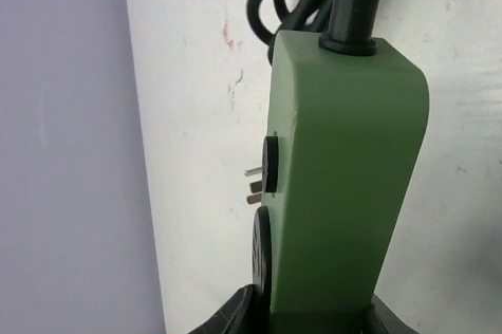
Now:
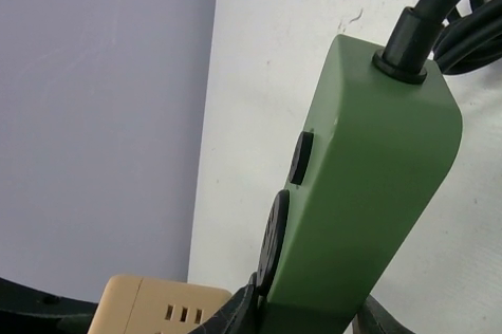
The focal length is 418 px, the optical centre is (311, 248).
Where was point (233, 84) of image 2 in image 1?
[164, 159]
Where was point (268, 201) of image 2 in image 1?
[212, 271]
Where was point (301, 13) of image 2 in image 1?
[199, 82]
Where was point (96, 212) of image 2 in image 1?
[62, 311]
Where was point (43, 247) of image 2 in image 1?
out of view
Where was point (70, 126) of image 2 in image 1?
[17, 233]
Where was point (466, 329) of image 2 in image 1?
out of view
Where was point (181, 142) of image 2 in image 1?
[135, 223]
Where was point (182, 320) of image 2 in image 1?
out of view
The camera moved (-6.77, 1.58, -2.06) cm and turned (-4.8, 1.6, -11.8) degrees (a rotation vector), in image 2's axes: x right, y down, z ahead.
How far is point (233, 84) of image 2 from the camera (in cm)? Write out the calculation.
Match in image 1: (164, 159)
Lens distortion: small
Corrected for the turn = (164, 159) rotated by (4.8, -1.6, 11.8) degrees = (173, 90)
Parallax in x = 173 − 233 = -60 px
Pixels from centre = 173 − 311 = -138 px
Depth = (focal length × move right − pixels from centre × move ahead) ÷ parallax = (418 × (-6.77) − (-138) × (-2.06)) ÷ (-60) = (-2829.86 − 284.28) ÷ (-60) = -3114.14 ÷ (-60) = 51.9 cm
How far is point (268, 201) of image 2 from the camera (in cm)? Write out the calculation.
Match in image 1: (212, 271)
Lens distortion: small
Corrected for the turn = (212, 271) rotated by (4.8, -1.6, 11.8) degrees = (201, 214)
Parallax in x = 201 − 268 = -67 px
Pixels from centre = 201 − 311 = -110 px
Depth = (focal length × move right − pixels from centre × move ahead) ÷ parallax = (418 × (-6.77) − (-110) × (-2.06)) ÷ (-67) = (-2829.86 − 226.6) ÷ (-67) = -3056.46 ÷ (-67) = 45.6 cm
